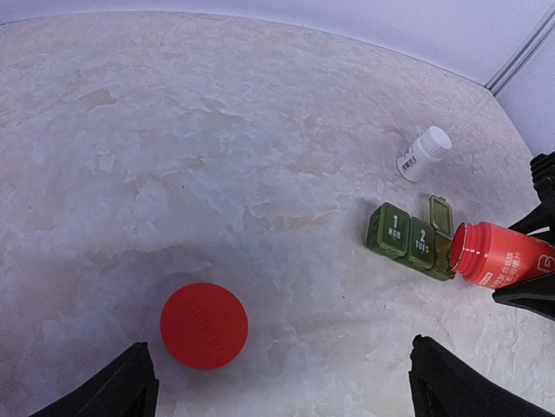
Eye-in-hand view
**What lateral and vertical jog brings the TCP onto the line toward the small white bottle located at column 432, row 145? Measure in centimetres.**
right: 14.6 centimetres / up: 2.6 centimetres

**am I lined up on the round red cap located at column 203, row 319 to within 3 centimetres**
no

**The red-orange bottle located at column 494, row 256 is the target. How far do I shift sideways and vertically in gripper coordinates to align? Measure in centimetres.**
right: 16.0 centimetres / down: 2.7 centimetres

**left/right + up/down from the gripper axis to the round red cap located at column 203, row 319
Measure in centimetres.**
left: 4.4 centimetres / down: 4.1 centimetres

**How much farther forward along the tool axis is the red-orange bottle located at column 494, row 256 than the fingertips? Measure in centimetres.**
approximately 8.9 centimetres

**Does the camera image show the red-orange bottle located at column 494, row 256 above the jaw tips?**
yes

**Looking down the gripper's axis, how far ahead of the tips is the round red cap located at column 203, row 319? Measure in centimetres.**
approximately 5.7 centimetres

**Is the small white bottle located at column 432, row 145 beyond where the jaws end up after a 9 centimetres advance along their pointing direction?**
yes

